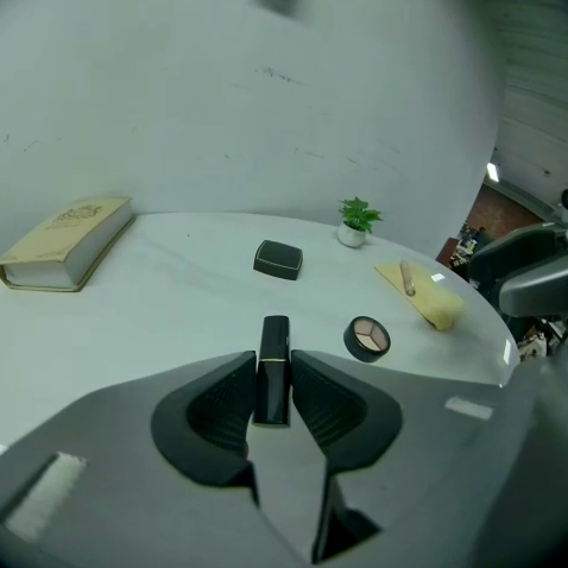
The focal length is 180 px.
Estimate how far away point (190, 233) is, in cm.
30.2
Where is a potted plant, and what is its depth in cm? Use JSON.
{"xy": [358, 218], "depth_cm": 33.5}
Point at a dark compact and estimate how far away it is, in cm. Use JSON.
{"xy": [278, 260], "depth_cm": 24.8}
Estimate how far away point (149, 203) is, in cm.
32.5
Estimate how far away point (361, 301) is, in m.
0.241
